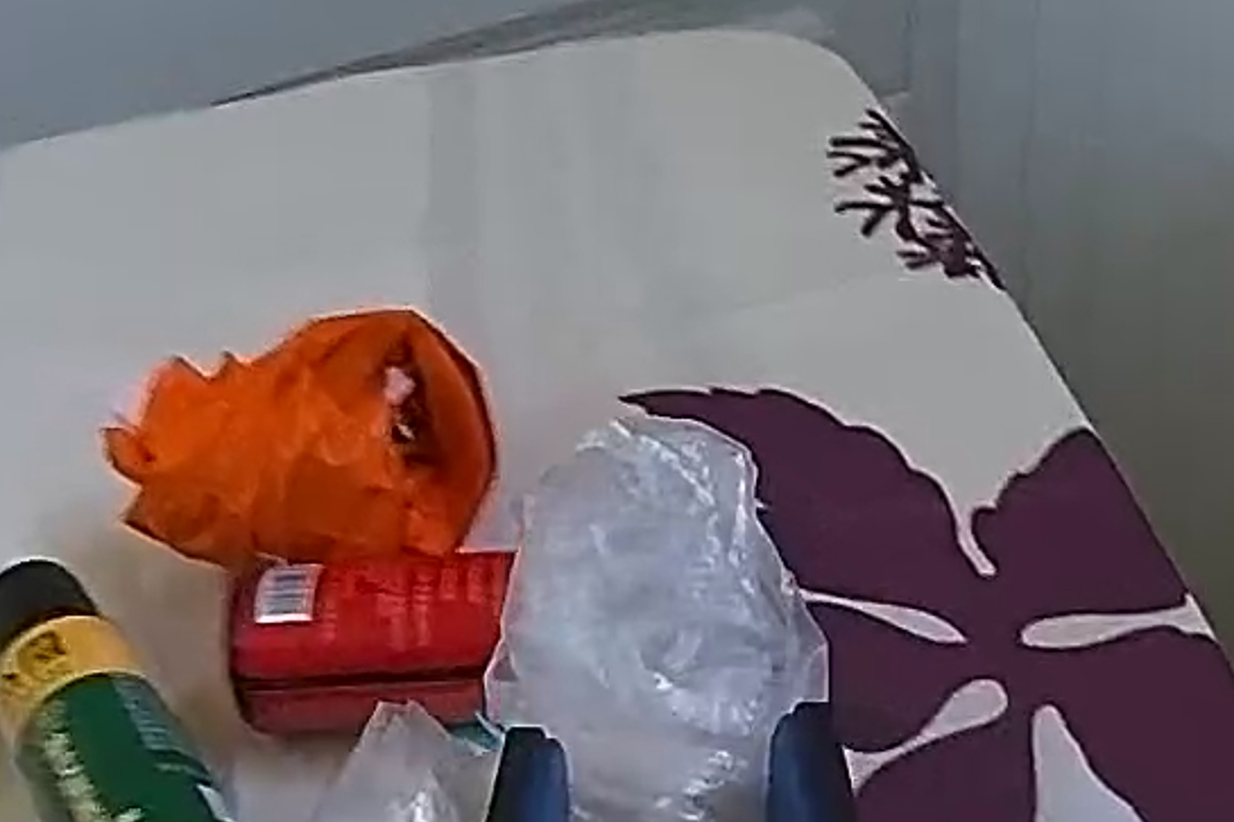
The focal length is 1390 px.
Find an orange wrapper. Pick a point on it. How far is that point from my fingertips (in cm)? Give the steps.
Where the fingertips would meet: pixel (662, 786), depth ~ 13.1 cm
Orange wrapper: pixel (349, 442), depth ~ 19.4 cm
Ahead = object depth - fingertip depth = 19.4 - 13.1 = 6.3 cm
Right of the fingertips ~ -4.5 cm
Down from the fingertips ~ -3.2 cm
Distance = sqrt(ahead**2 + right**2 + down**2) = sqrt(6.3**2 + (-4.5)**2 + (-3.2)**2) = 8.4 cm
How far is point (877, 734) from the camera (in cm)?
18.4
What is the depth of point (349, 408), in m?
0.20
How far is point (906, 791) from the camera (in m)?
0.18
